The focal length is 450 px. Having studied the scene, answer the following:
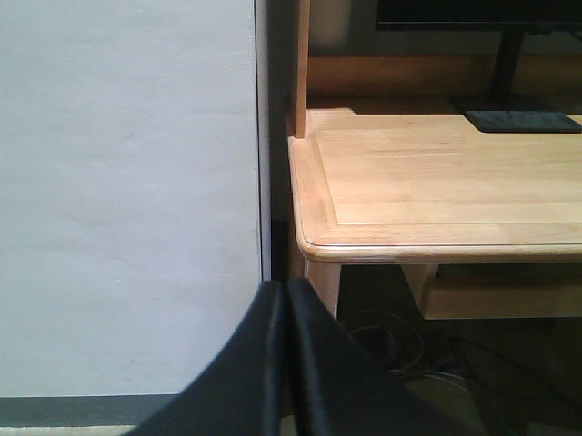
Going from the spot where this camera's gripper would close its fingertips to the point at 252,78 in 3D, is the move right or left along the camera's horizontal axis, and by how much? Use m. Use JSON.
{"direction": "left", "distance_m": 0.044}

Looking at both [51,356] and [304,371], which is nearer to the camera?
[304,371]

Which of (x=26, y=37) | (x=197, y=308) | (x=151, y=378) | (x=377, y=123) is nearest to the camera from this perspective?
(x=26, y=37)

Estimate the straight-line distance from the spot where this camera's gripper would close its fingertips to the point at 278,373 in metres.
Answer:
0.05

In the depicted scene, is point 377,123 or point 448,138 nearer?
point 448,138

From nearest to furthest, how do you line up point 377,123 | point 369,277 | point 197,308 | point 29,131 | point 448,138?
point 29,131
point 448,138
point 377,123
point 197,308
point 369,277

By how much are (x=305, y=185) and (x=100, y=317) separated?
517 millimetres

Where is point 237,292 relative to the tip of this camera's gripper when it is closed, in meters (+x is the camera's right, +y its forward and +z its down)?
(-0.083, 0.722, 0.147)

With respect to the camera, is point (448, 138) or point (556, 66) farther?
point (556, 66)

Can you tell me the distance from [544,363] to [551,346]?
0.248ft

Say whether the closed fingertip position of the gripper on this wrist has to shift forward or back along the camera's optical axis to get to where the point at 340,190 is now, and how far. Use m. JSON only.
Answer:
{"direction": "forward", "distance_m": 0.410}

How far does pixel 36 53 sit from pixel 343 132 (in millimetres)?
458

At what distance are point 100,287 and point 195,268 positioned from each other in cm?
16.9

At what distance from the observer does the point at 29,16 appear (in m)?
0.57

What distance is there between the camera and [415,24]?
2.284ft

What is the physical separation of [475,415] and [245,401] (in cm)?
125.1

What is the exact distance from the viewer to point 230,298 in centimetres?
84.8

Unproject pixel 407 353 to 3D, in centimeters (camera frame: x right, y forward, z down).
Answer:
(35.0, 125.7, 43.1)

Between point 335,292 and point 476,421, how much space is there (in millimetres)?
843

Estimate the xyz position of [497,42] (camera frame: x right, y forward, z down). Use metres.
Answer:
(0.428, 0.900, -0.312)

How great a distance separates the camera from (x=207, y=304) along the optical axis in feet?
2.79

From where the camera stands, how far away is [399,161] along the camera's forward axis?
0.65 m

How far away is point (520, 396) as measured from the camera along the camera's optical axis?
115.4 cm

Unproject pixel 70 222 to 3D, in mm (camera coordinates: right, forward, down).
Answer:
(-343, 733, 38)

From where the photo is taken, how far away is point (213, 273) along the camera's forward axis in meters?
0.82

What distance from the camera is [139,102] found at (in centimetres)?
64.5

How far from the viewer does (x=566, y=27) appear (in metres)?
0.71
